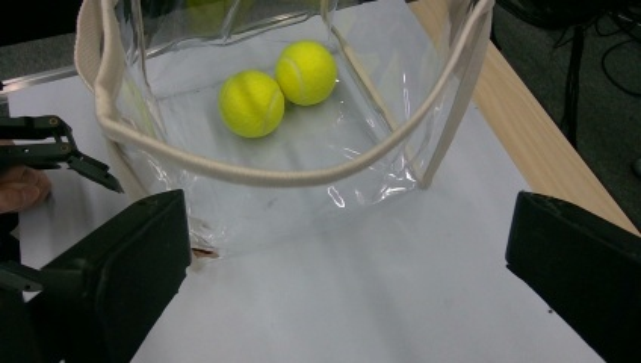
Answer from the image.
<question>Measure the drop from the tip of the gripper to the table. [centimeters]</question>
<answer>21.1</answer>
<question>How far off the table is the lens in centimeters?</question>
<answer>31.7</answer>
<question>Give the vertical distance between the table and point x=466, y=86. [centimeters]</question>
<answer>14.5</answer>
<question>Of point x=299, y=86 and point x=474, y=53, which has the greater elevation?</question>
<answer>point x=474, y=53</answer>
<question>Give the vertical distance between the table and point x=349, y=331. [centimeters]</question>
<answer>0.0</answer>
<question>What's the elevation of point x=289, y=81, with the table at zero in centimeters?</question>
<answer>4.5</answer>
